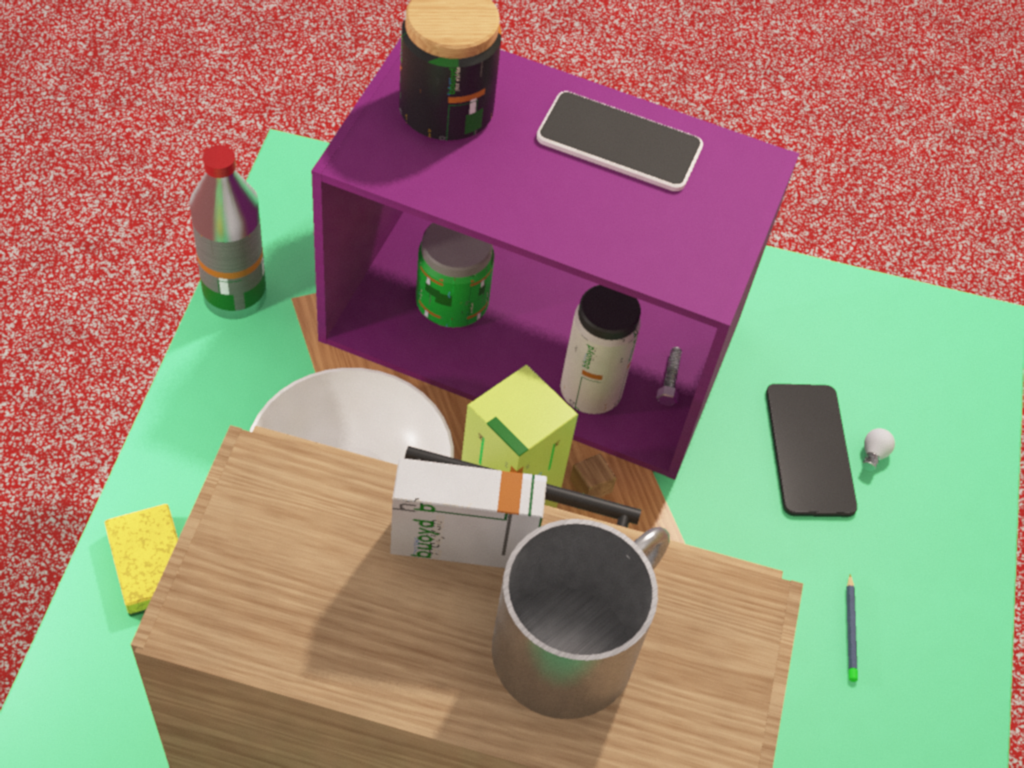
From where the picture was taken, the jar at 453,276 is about 1.45 m away.
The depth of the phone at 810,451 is 1.48 m.
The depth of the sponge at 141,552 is 1.33 m.
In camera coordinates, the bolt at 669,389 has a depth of 1.48 m.
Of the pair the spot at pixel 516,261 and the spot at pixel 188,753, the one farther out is the spot at pixel 516,261.
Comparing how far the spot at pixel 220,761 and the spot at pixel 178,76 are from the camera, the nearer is the spot at pixel 220,761.
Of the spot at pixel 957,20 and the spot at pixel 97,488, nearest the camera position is the spot at pixel 97,488.
